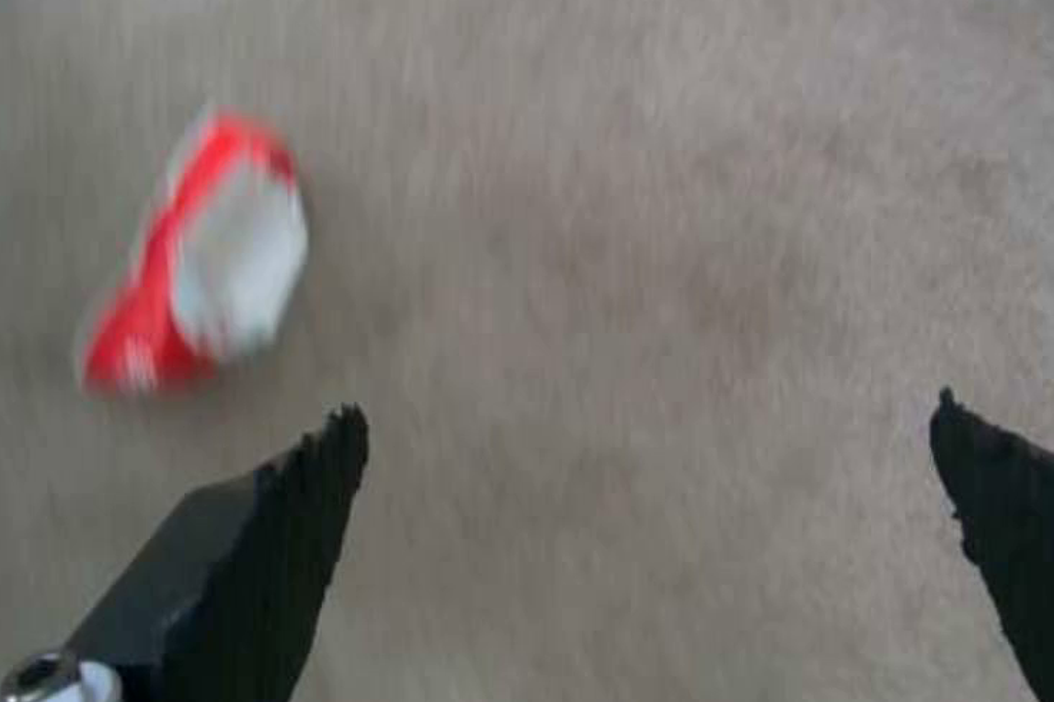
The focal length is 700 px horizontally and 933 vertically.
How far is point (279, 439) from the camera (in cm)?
44.6
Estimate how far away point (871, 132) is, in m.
0.573
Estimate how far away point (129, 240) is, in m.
0.482
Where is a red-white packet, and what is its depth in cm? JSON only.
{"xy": [196, 259], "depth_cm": 42.0}
